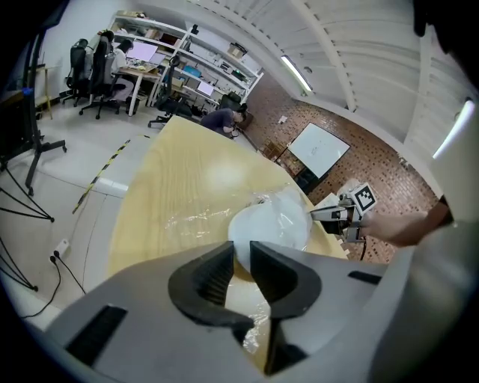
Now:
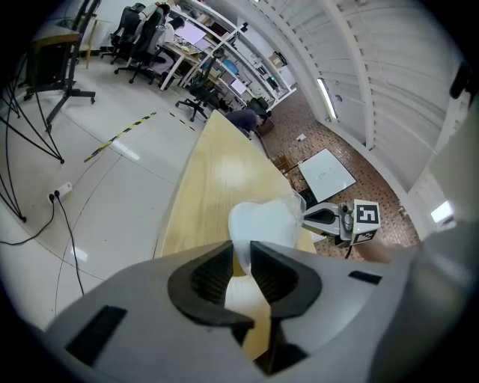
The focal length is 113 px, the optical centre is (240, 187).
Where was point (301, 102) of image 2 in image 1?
[273, 85]
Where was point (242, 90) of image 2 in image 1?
[211, 91]
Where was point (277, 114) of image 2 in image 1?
[252, 104]
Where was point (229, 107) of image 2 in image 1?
[203, 111]
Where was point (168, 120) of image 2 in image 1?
[144, 143]
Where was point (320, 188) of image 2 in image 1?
[317, 163]
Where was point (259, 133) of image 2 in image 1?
[240, 128]
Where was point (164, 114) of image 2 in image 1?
[138, 139]
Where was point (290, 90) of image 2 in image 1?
[257, 77]
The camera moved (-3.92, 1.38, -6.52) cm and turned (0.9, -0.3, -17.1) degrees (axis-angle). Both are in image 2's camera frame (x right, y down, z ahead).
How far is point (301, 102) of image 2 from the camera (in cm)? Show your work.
In image 1: (273, 85)
Lens distortion: too large to triangulate
Estimated depth: about 442.4 cm
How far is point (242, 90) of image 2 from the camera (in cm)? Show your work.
In image 1: (211, 91)
Lens distortion: too large to triangulate
Estimated depth: about 203.1 cm
